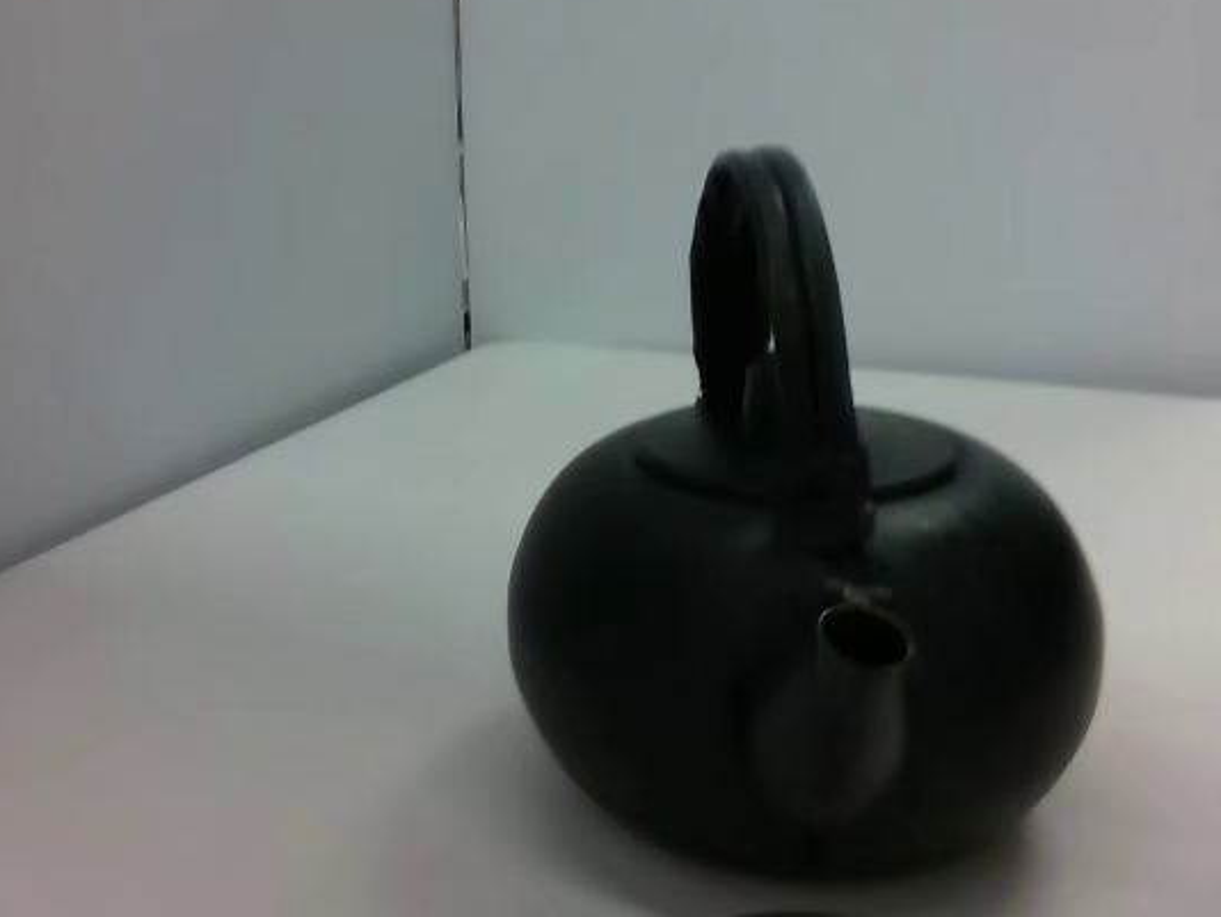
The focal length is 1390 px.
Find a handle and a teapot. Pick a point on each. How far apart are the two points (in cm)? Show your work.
Handle: at (787, 300), depth ≈ 27.6 cm
Teapot: at (714, 678), depth ≈ 27.7 cm
Offset in the image plane ≈ 7.6 cm
Depth offset = 27.7 - 27.6 = 0.1 cm
Straight-line distance = sqrt(offset in the image plane^2 + depth offset^2) = sqrt(7.6^2 + 0.1^2) = 7.6 cm
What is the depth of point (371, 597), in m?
0.47
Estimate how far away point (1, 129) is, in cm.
48.5
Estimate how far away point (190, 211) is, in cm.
58.1
